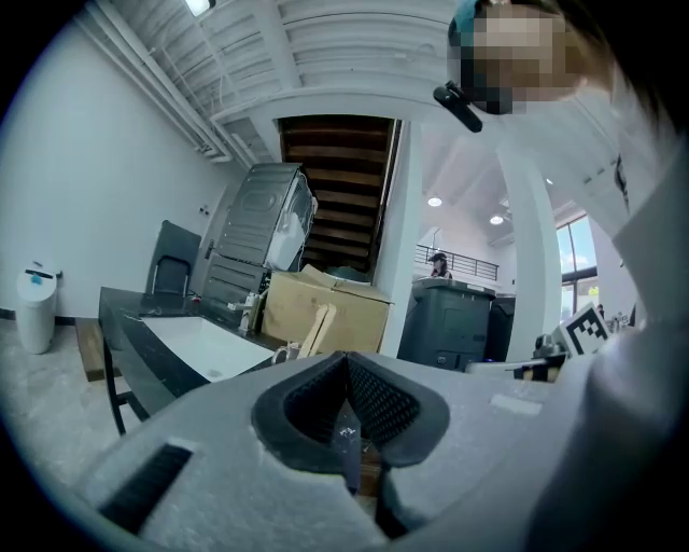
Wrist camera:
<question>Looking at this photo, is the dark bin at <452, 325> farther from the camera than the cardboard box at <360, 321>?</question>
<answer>yes</answer>
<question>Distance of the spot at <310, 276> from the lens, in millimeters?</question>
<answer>About 1163 millimeters from the camera.</answer>
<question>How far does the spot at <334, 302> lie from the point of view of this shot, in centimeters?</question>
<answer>About 61.6 centimeters.</answer>
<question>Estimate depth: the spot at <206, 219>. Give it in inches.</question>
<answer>It's 81.7 inches away.</answer>
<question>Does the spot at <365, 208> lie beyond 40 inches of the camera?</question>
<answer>yes</answer>
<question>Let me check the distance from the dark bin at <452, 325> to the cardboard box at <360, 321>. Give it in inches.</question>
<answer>Somewhere around 25.6 inches.</answer>
